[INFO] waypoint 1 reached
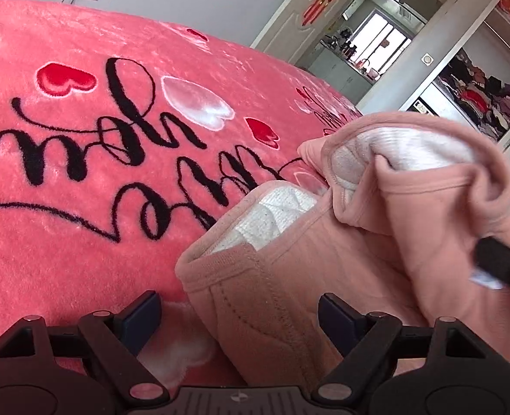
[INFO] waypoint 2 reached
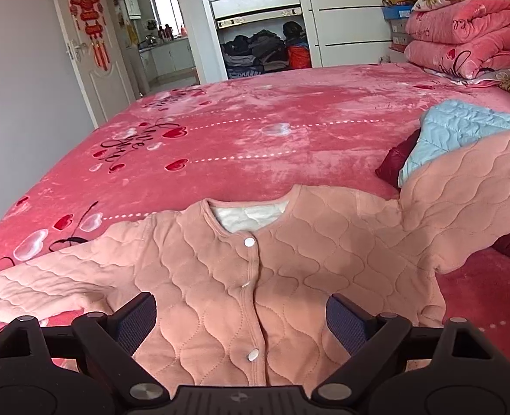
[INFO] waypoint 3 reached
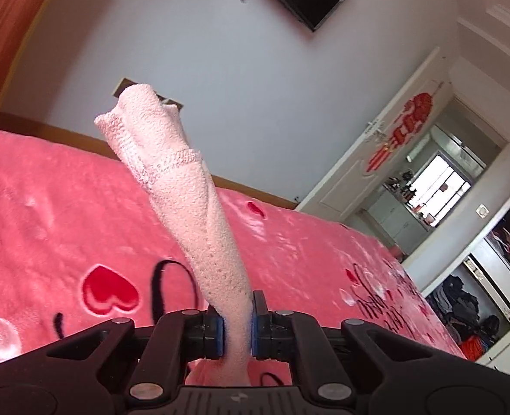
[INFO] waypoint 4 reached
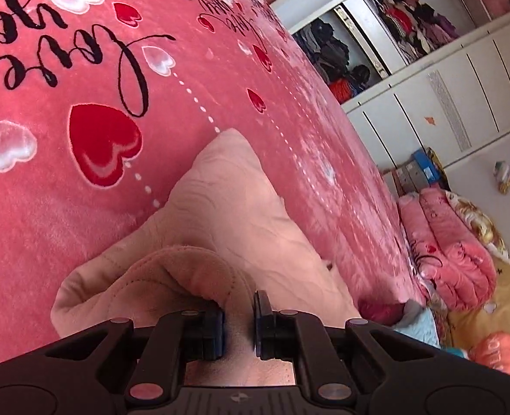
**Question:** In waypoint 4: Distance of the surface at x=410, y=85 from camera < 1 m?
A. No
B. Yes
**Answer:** A. No

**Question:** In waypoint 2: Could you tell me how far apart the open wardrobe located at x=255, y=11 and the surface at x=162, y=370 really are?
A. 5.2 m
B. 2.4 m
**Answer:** B. 2.4 m

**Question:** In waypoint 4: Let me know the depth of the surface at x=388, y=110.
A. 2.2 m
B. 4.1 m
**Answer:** A. 2.2 m

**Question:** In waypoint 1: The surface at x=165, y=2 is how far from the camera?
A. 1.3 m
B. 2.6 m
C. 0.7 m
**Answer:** A. 1.3 m

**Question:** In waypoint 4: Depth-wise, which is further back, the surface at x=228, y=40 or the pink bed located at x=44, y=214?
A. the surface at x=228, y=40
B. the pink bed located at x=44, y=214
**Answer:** A. the surface at x=228, y=40

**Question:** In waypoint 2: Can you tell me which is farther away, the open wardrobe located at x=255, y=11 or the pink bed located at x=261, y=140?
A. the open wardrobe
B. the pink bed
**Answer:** A. the open wardrobe

